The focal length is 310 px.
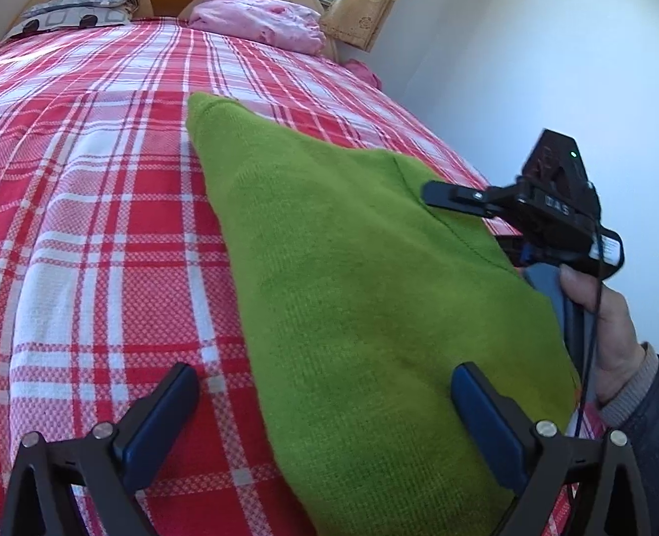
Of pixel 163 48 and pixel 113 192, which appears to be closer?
pixel 113 192

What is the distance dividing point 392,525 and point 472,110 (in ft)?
6.303

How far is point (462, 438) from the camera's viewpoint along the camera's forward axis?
86 millimetres

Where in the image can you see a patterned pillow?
(75, 11)

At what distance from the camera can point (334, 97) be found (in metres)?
0.528

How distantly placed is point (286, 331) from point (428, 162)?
0.428m

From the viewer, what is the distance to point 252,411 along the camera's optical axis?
0.107 m

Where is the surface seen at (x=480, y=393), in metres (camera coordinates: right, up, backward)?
(0.050, -0.041, -0.085)

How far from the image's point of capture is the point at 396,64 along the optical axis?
66.40 inches

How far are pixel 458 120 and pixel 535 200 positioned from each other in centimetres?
179.0

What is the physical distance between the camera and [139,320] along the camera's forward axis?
11.0 centimetres

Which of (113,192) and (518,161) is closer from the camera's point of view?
(113,192)

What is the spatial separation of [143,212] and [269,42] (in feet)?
3.626

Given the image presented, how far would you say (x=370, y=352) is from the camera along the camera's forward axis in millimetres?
97

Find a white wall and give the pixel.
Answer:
(554, 63)

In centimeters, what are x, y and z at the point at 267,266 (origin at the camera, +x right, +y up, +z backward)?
(-2.3, 0.1, -11.2)

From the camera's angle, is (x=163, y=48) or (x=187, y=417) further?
(x=163, y=48)

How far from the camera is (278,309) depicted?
4.08 inches

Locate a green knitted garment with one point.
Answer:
[357, 277]

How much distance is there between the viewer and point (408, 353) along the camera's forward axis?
4.22 inches
